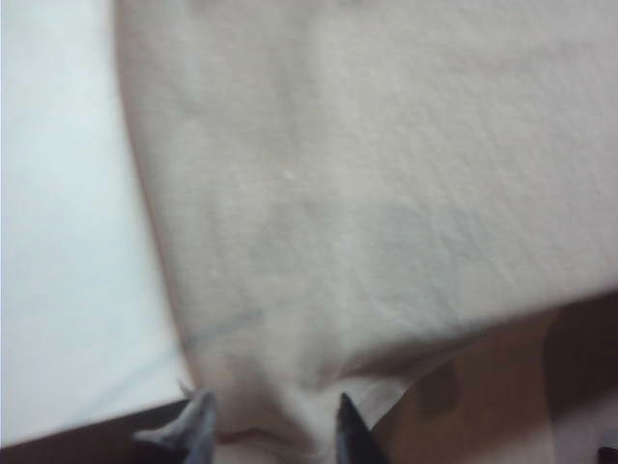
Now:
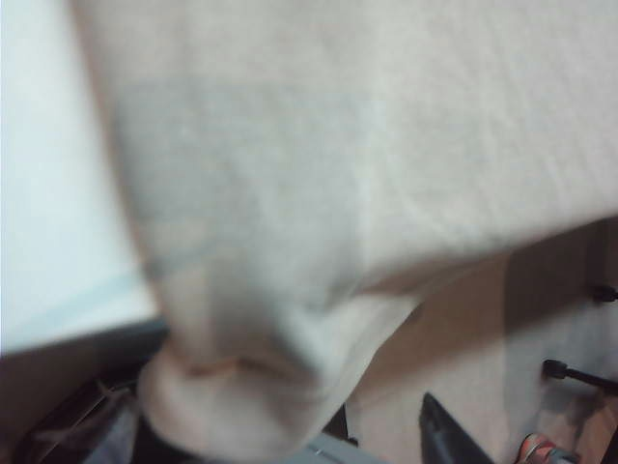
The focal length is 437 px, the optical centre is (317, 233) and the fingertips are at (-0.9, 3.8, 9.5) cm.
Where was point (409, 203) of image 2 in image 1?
[379, 305]
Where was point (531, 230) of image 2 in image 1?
[490, 319]
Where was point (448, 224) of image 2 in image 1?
[413, 318]
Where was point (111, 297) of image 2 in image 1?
[156, 373]
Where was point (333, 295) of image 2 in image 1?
[321, 377]
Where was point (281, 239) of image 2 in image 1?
[279, 337]
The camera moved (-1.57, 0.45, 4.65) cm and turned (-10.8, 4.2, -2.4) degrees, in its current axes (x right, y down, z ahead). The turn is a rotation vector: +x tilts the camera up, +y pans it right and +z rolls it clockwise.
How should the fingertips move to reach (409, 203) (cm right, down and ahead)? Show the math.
Same point in image 1: (379, 305)
Lens distortion: small
Without the rotation = (379, 305) rotated by (10.8, -4.2, 2.4) degrees = (345, 224)
Parallax in x = 345 − 409 = -64 px
Pixels from centre = 345 − 317 = 28 px
Depth = (focal length × move right − pixels from centre × move ahead) / parallax = (437 × (-1.57) − 28 × 4.65) / (-64) = (-686.09 − 130.2) / (-64) = -816.29 / (-64) = 12.8 cm
Right of the camera = (x − centre x) × depth / focal length = (409 − 317) × 12.8 / 437 = 2.7 cm
Down from the camera = (y − centre y) × depth / focal length = (203 − 233) × 12.8 / 437 = -0.9 cm
Offset = (right, down, depth) − fingertips = (2.7, -0.9, 12.8) − (-0.9, 3.8, 9.5) = (3.6, -4.7, 3.3) cm
Would closing now pinch that exact spot? no
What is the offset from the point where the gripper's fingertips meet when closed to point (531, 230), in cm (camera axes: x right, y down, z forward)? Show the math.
Same point in image 1: (490, 319)
Lens distortion: small
Without the rotation = (490, 319) rotated by (10.8, -4.2, 2.4) degrees = (449, 241)
Parallax in x = 449 − 531 = -82 px
Pixels from centre = 449 − 317 = 132 px
Depth = (focal length × move right − pixels from centre × move ahead) / parallax = (437 × (-1.57) − 132 × 4.65) / (-82) = (-686.09 − 613.8) / (-82) = -1299.89 / (-82) = 15.9 cm
Right of the camera = (x − centre x) × depth / focal length = (531 − 317) × 15.9 / 437 = 7.8 cm
Down from the camera = (y − centre y) × depth / focal length = (230 − 233) × 15.9 / 437 = -0.1 cm
Offset = (right, down, depth) − fingertips = (7.8, -0.1, 15.9) − (-0.9, 3.8, 9.5) = (8.7, -3.9, 6.4) cm
Would closing now pinch that exact spot? no
